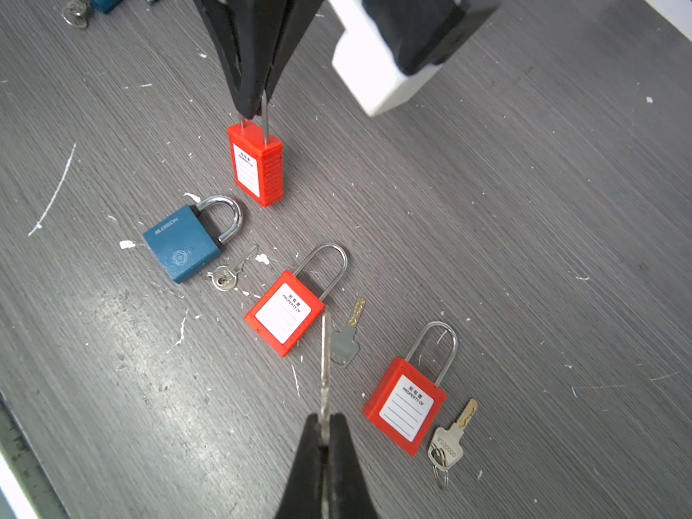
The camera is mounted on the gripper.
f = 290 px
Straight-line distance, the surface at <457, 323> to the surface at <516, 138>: 7.2 inches.
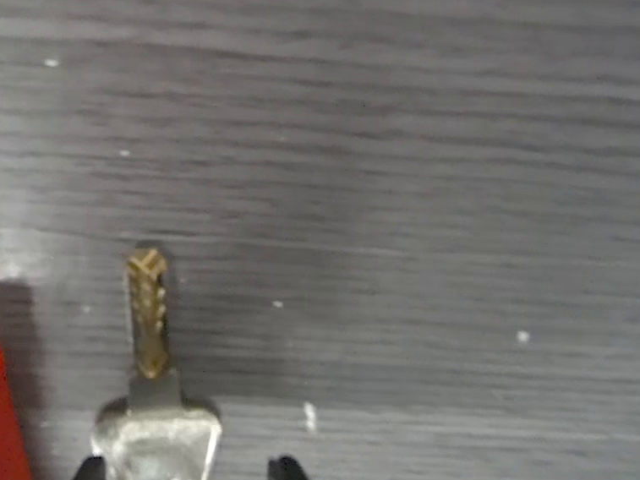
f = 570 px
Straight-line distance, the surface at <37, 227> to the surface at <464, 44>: 3.0 inches.
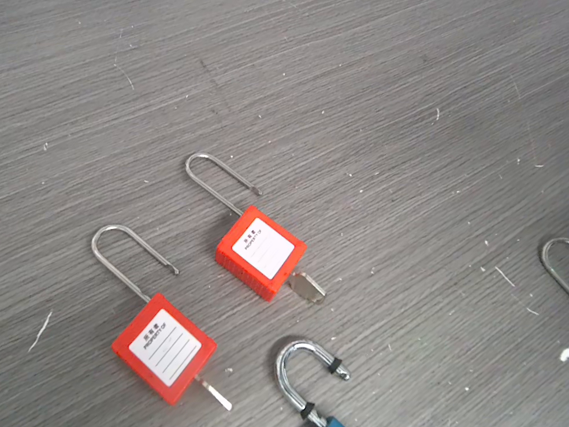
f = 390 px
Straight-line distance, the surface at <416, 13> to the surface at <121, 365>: 16.1 inches.
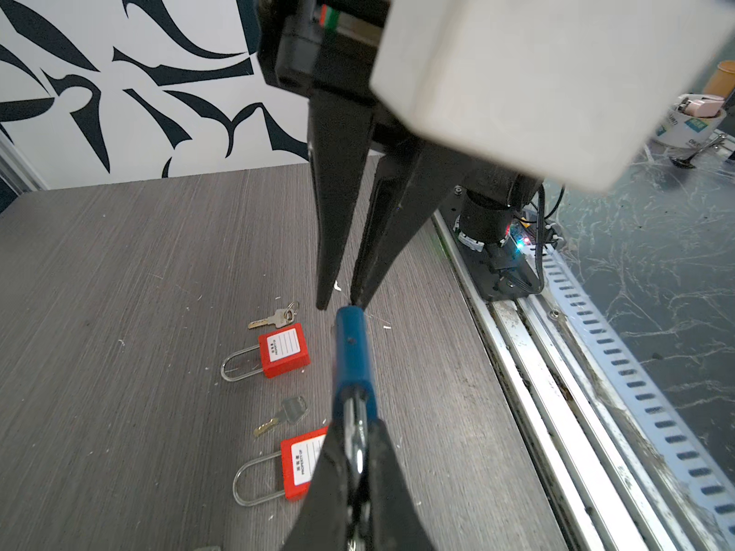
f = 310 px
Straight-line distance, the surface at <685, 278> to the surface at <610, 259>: 3.0 inches.
